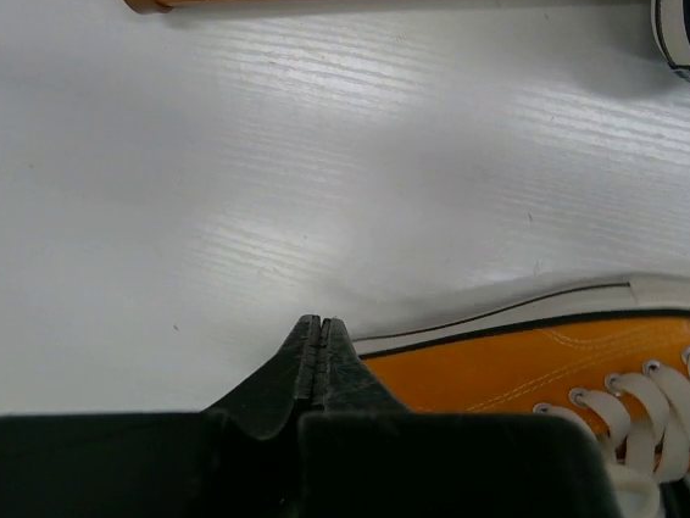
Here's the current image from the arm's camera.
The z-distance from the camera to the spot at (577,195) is 21.8 centimetres.
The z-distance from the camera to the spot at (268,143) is 22.7 centimetres.
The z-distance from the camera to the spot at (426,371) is 23.0 centimetres.
